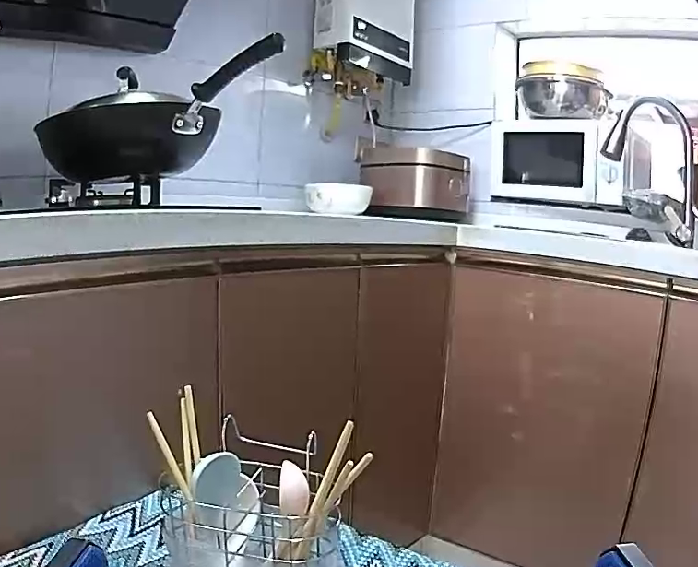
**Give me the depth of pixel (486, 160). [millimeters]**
Somewhere near 1724 mm.

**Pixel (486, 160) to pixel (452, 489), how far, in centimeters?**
About 101.2 cm.

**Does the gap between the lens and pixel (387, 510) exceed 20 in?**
yes

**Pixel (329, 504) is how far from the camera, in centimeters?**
About 38.7 cm from the camera.

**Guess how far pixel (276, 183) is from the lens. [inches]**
Approximately 61.5 in.

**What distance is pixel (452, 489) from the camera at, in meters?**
I'd say 1.213 m.

